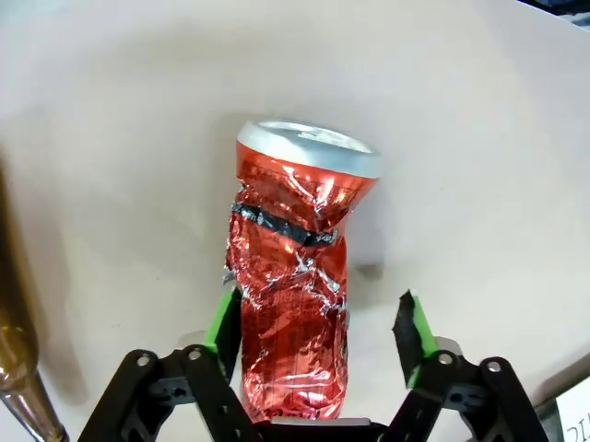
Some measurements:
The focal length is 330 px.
Given 200 mm, is the surface at 442,111 nearer the camera than that? Return a boolean.
true
Which is closest to the camera between the surface at 444,182 and the surface at 418,368?
the surface at 418,368
Can you tell how far the surface at 56,366 is from the camera?
approximately 164 mm
between the surface at 154,161 and the surface at 531,170 which is further from camera
the surface at 531,170
What depth would a depth sensor at the camera report for the surface at 103,100?
approximately 118 mm
